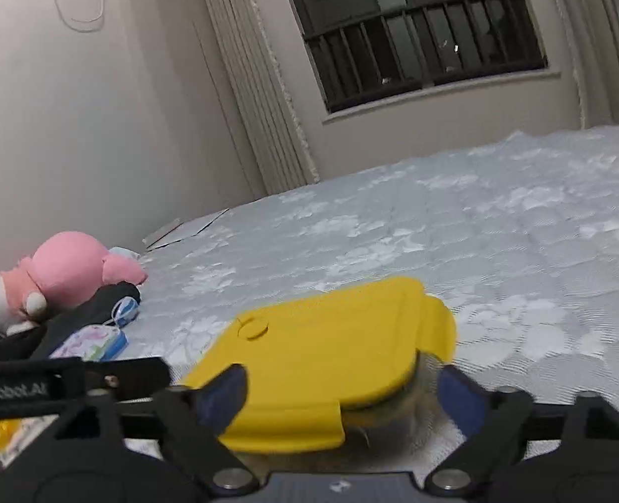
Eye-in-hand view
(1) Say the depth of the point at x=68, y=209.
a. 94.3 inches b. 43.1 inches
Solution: b. 43.1 inches
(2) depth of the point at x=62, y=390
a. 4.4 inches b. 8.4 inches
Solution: a. 4.4 inches
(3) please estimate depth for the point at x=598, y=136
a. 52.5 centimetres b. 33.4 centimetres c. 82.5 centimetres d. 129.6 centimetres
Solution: c. 82.5 centimetres
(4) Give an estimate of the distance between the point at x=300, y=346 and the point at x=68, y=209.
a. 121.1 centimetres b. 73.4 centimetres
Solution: a. 121.1 centimetres
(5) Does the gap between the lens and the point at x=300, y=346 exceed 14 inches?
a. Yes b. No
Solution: b. No
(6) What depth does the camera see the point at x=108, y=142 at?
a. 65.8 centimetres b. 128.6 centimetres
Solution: b. 128.6 centimetres
